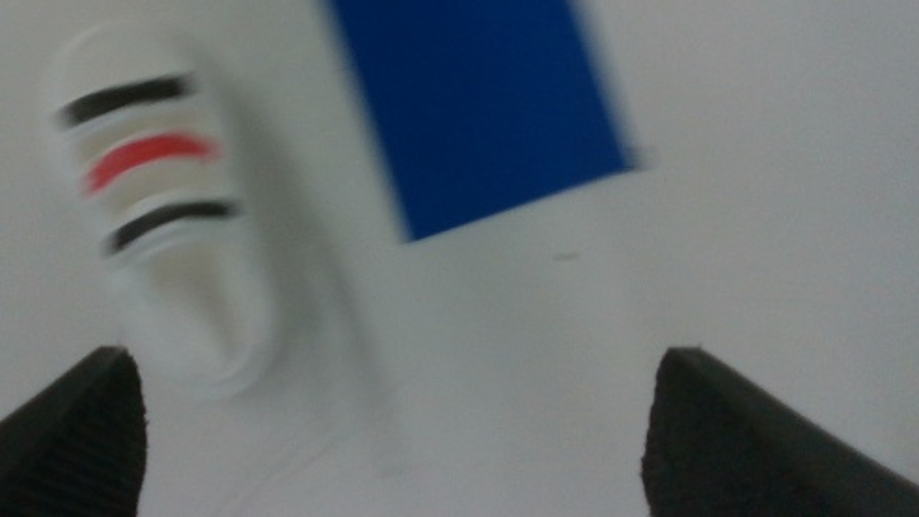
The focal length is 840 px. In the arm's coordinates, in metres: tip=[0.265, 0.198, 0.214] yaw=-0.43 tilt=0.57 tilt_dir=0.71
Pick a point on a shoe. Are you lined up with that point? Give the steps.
Shoe: pixel (163, 200)
Going straight down, the gripper lands at: (250, 366)
Gap right in the image ≈ -0.029 m
Gap up in the image ≈ 0.047 m
Image right, in the arm's axes = (cos(yaw), sin(yaw)) = (cos(-0.43), sin(-0.43)) = (0.909, -0.417)
Image up, in the arm's axes = (-sin(yaw), cos(yaw)) = (0.417, 0.909)
Move = gap right × image right + gap up × image up = -0.029 × (0.909, -0.417) + 0.047 × (0.417, 0.909) = (-0.007, 0.055) m
Target = tip + move = (0.265, 0.198) + (-0.007, 0.055) = (0.258, 0.253) m
Distance to move = √((-0.007)² + 0.055²) = 0.055 m
Lined up (within 0.02 m)? 0.055 ≥ 0.02, so no
